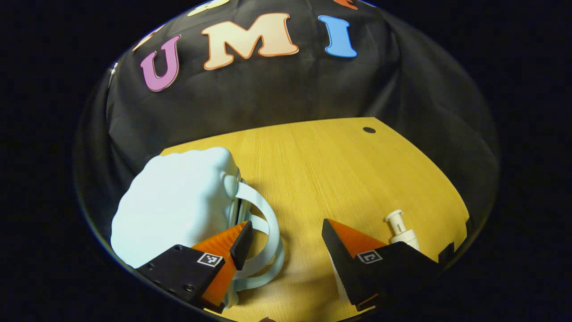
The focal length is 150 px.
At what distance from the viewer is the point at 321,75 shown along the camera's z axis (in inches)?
19.05

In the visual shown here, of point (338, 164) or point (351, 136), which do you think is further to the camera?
point (351, 136)

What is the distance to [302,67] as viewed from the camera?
0.446 m

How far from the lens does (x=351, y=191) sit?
1.016 feet

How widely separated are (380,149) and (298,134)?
321 mm

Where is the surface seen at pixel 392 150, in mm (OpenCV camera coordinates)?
(409, -57, 437)

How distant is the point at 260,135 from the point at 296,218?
0.393 meters

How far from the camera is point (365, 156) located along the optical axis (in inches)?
16.35

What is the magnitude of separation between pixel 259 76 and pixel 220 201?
51.5cm

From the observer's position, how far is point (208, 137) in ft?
1.990

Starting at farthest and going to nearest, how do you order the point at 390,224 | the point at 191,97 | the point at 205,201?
the point at 191,97, the point at 390,224, the point at 205,201

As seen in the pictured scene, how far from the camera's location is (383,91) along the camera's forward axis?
0.514m

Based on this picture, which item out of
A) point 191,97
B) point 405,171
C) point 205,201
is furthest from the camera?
point 191,97

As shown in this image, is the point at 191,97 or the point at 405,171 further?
the point at 191,97

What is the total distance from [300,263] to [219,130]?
637 millimetres

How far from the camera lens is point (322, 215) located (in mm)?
268

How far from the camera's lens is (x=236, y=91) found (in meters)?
0.478

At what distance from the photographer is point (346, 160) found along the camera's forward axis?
0.402 meters

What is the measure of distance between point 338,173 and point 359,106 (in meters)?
0.472

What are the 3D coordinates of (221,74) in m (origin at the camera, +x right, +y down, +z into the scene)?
(-0.245, -0.387, 0.410)

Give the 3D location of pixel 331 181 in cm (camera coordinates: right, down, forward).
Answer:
(11.5, 5.3, 34.0)

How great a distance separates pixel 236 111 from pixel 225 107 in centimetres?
5.0

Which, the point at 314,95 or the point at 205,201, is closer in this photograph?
the point at 205,201
